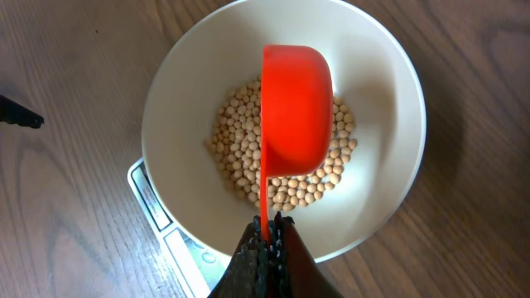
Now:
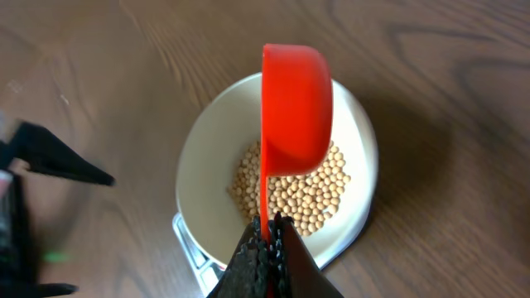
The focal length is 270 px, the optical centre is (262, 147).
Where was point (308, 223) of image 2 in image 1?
[305, 192]
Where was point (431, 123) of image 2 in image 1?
[444, 90]
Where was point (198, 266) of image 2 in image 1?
[159, 228]
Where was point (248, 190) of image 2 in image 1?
[232, 147]
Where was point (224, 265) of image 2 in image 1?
[213, 249]
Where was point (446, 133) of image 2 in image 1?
[459, 103]
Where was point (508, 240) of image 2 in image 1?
[497, 220]
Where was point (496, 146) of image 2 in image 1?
[506, 125]
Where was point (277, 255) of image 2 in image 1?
on the gripper
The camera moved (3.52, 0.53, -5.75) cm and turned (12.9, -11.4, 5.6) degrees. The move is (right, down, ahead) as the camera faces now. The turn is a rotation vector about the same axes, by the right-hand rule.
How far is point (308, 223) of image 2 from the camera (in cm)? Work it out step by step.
In image 1: (305, 192)
Lens distortion: small
Corrected for the turn = (305, 192) rotated by (-12.9, 11.4, -5.6) degrees = (376, 255)
Parallax in x = 376 − 308 = 68 px
Pixels from centre = 376 − 262 = 114 px
Depth = (focal length × move right − pixels from centre × move ahead) / parallax = (270 × 3.52 − 114 × (-5.75)) / 68 = (950.4 − (-655.5)) / 68 = 1605.9 / 68 = 23.6 cm
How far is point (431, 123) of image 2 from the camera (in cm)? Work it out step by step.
In image 1: (444, 90)
Lens distortion: small
Corrected for the turn = (444, 90) rotated by (-12.9, 11.4, -5.6) degrees = (523, 125)
Parallax in x = 523 − 431 = 92 px
Pixels from centre = 523 − 262 = 261 px
Depth = (focal length × move right − pixels from centre × move ahead) / parallax = (270 × 3.52 − 261 × (-5.75)) / 92 = (950.4 − (-1500.75)) / 92 = 2451.15 / 92 = 26.6 cm
